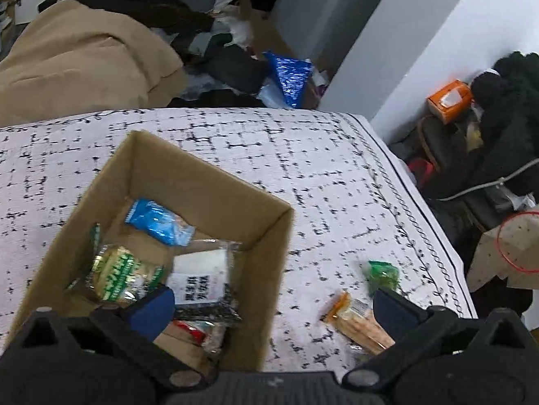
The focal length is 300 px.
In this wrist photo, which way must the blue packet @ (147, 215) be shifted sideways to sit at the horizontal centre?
right
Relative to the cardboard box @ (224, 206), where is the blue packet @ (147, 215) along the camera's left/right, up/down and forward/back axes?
2.7 inches to the left; 0.3 inches down; 0.3 inches back
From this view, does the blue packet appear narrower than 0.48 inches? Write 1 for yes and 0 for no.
0
